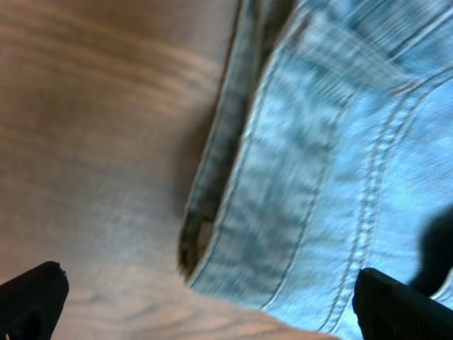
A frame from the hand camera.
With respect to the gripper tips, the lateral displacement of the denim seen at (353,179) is 2.5 in right.
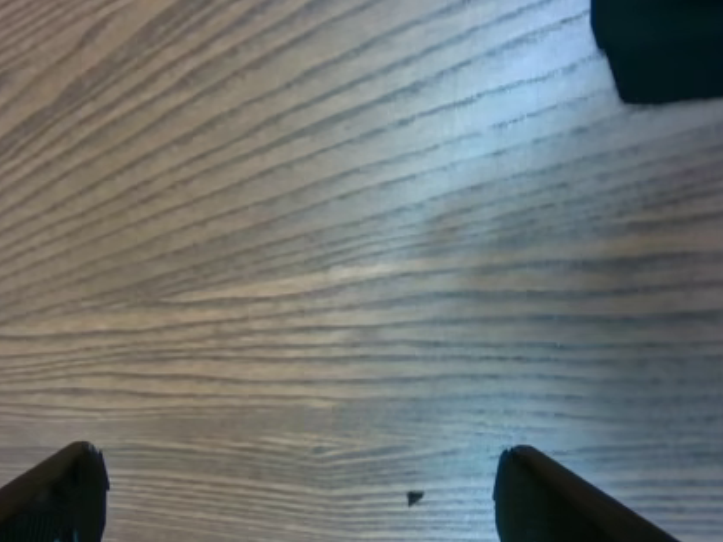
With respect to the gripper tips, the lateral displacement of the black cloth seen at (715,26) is 4.2 in right.
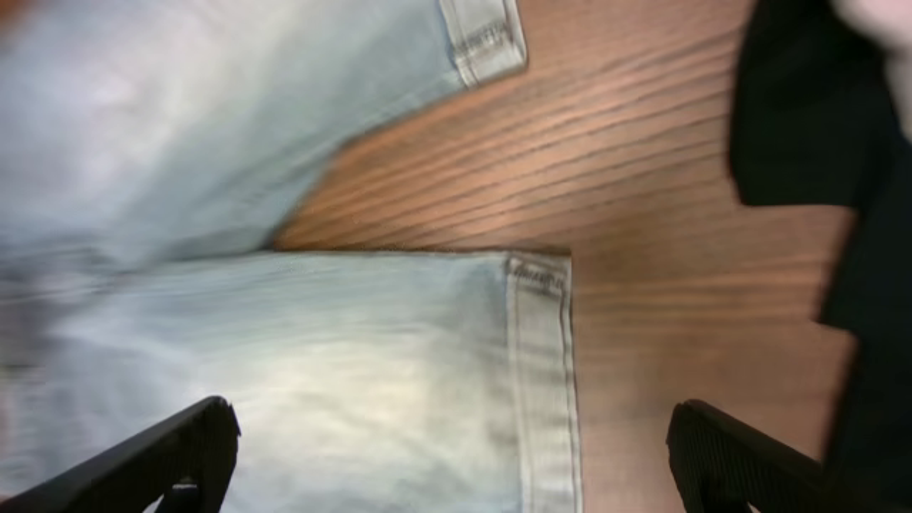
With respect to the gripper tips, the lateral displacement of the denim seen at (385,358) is 1.8 in left.
